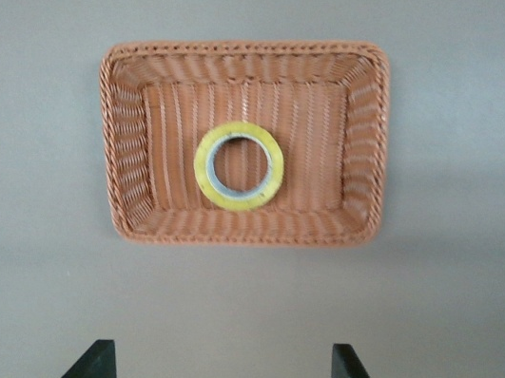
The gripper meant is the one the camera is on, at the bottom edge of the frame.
Operator: What is the separation between the fingertips and the tape @ (228,198), in inches? A rough figure will do.
Robot: Roughly 13 inches.
Operator: Which way should you move, and how far in each direction, so you point directly at the brown wicker basket @ (317,94), in inches? A rough figure will do.
Robot: Right: 4 inches and up: 8 inches.
Operator: How far must I push the gripper forward so the fingertips line up with the brown wicker basket @ (317,94), in inches? A rough figure will do.
Robot: Roughly 13 inches.
